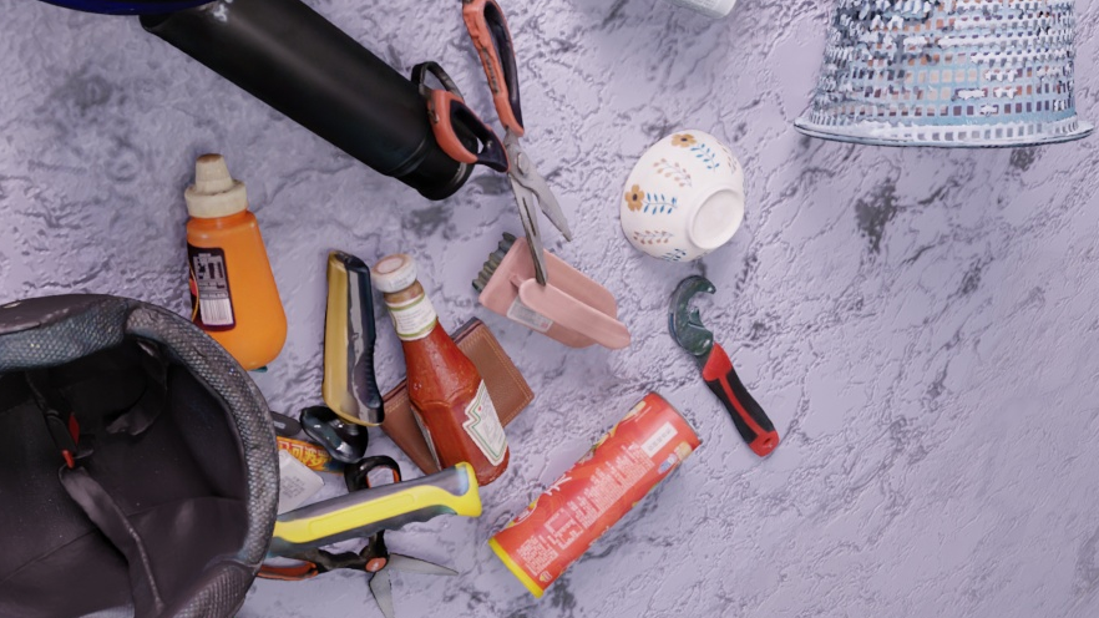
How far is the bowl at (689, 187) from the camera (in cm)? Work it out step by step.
Opposite edges: (683, 130), (683, 262)
Physical size across the view ≈ 11.1 cm
Size in the image = 262 − 130 = 132 px
Focal length ≈ 1140 px
Distance from the camera = focal length × physical size / size in the image = 1140 × 11.1 / 132 = 95.9 cm
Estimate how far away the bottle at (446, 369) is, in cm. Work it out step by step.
Opposite edges: (381, 258), (492, 482)
Physical size across the view ≈ 19.4 cm
Size in the image = √((492 − 381)² + (482 − 258)²) = 250 px
Distance from the camera = focal length × physical size / size in the image = 1140 × 19.4 / 250 = 88.5 cm
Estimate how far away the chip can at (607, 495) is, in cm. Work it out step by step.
Opposite edges: (511, 571), (679, 412)
Physical size across the view ≈ 21.7 cm
Size in the image = √((679 − 511)² + (571 − 412)²) = 231 px
Distance from the camera = focal length × physical size / size in the image = 1140 × 21.7 / 231 = 107.1 cm
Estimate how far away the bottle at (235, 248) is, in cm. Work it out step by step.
Opposite edges: (198, 157), (263, 368)
Physical size across the view ≈ 15.2 cm
Size in the image = √((263 − 198)² + (368 − 157)²) = 221 px
Distance from the camera = focal length × physical size / size in the image = 1140 × 15.2 / 221 = 78.4 cm
